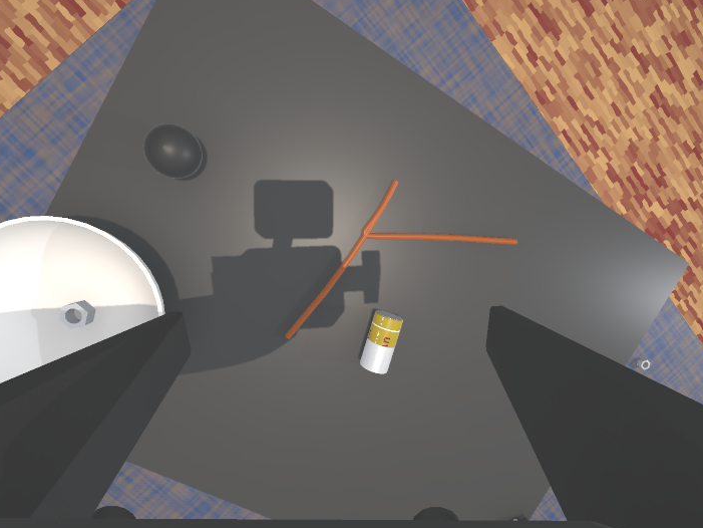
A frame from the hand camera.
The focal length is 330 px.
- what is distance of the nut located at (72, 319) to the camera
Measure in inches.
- Close to 10.4 in.
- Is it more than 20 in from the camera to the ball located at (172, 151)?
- no
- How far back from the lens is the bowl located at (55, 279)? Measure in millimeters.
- Maybe 265 mm.
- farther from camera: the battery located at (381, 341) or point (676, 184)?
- Point (676, 184), I'd say.
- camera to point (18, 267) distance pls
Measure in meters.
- That's 0.253 m.
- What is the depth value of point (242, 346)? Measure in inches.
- Roughly 11.6 in from the viewpoint.
